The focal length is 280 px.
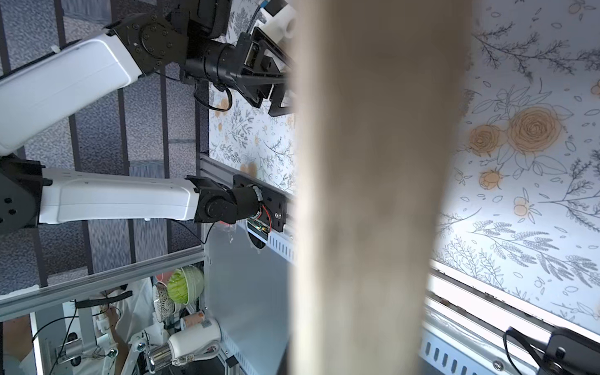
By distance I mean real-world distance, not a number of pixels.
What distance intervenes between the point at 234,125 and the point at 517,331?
1.960ft

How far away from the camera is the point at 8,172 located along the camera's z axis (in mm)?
327

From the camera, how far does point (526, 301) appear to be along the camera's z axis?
25.8 cm

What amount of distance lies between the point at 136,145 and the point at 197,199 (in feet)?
1.16

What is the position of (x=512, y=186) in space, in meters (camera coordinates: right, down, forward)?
(0.207, -0.001, 0.257)

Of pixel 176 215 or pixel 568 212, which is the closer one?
pixel 568 212

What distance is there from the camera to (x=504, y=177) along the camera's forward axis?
261mm

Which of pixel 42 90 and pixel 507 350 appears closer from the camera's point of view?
pixel 507 350

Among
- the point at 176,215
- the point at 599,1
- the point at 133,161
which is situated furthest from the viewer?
the point at 133,161

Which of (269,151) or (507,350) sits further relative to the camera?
(269,151)

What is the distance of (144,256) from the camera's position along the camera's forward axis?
0.79 meters

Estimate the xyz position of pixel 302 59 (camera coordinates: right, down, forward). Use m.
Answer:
(0.001, -0.035, 0.081)

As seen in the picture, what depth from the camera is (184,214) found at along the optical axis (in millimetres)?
479

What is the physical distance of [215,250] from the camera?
0.80m

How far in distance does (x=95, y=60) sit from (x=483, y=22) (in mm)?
429

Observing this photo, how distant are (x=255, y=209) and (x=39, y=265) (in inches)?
19.86

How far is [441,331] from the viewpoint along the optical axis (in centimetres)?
32.3

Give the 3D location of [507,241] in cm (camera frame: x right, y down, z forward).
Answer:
(20.8, 5.1, 26.5)

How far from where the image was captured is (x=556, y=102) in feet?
0.75

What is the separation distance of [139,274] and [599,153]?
2.962 ft

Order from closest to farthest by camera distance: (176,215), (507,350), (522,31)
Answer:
(522,31)
(507,350)
(176,215)

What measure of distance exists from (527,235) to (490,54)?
0.548 feet

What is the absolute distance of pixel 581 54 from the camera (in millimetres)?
213
